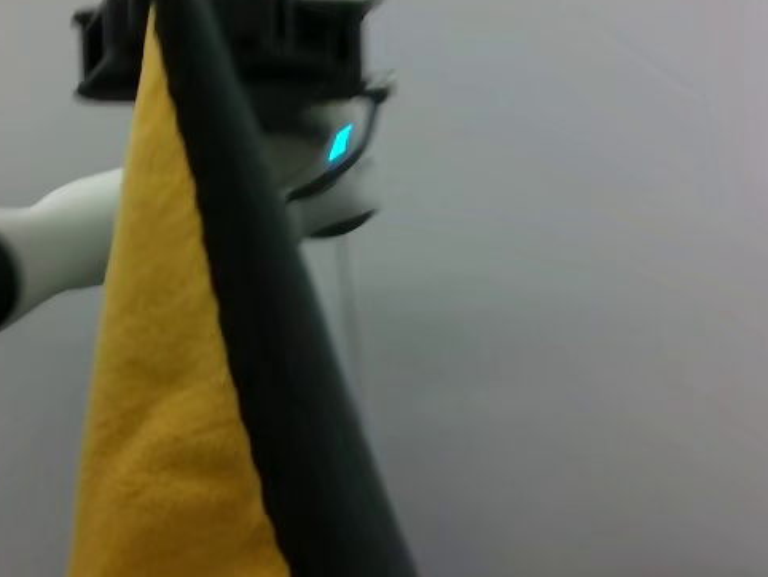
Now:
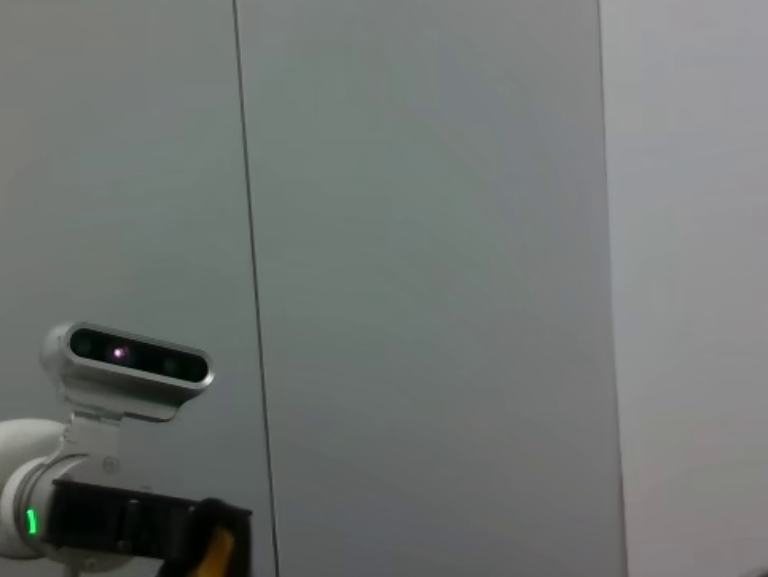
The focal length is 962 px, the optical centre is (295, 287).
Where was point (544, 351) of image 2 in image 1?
[704, 254]
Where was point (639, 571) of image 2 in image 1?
out of view
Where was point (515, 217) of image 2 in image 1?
[660, 91]
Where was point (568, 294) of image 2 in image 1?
[735, 183]
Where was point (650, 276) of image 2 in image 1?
out of view
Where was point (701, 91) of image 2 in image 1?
out of view
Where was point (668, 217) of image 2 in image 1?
out of view
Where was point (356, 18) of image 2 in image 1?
out of view
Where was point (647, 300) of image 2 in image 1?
out of view
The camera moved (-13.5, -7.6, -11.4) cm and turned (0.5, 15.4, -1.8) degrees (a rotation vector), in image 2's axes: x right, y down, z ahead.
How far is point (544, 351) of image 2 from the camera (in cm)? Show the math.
In image 1: (704, 254)
Lens distortion: small
With the camera's turn undone = (704, 254) rotated by (-0.5, -15.4, 1.8) degrees = (425, 273)
Disparity in x = 425 - 544 = -119 px
Pixels from centre = 425 - 295 = 130 px
Depth = (focal length * move right - pixels from centre * move ahead) / disparity = (962 * (-13.5) - 130 * (-11.4)) / (-119) = (-12987 - (-1482)) / (-119) = -11505 / (-119) = 96.7 cm
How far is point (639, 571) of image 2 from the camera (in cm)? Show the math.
In image 1: out of view, so can't triangulate
Estimated depth ≈ 97.6 cm
